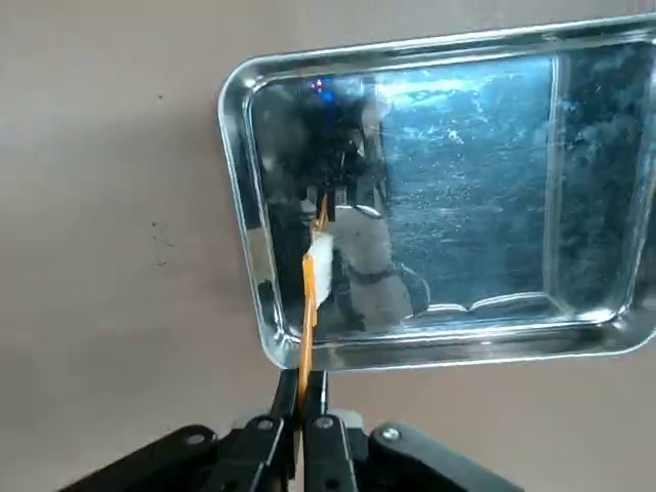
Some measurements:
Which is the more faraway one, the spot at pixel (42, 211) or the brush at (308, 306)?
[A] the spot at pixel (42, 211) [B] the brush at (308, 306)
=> A
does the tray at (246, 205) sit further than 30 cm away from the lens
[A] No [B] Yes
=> A
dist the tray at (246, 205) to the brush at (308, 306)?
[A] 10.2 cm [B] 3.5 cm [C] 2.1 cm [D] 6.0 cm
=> A
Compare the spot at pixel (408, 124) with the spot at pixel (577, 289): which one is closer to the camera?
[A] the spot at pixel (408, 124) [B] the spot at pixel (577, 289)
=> A
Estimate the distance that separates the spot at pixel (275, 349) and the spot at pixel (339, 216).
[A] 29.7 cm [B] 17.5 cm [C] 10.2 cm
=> C
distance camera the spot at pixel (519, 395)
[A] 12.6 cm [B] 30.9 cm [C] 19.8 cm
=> B
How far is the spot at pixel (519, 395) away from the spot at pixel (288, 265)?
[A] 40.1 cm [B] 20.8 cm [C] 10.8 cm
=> B
